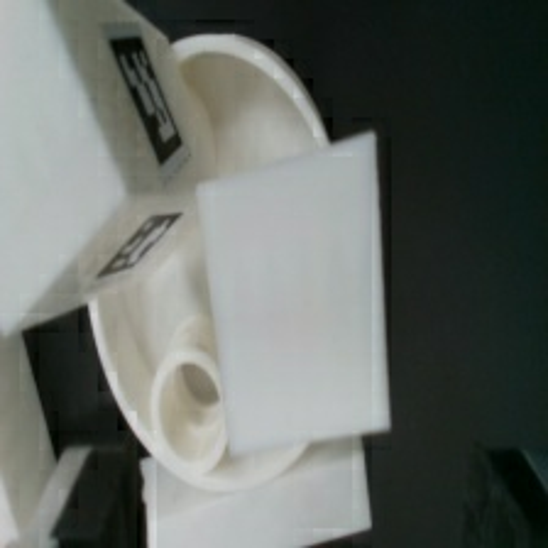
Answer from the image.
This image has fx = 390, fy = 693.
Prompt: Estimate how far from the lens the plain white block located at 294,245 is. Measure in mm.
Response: That's 76 millimeters.

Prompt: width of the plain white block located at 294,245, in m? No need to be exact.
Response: Around 0.03 meters, I'd say.

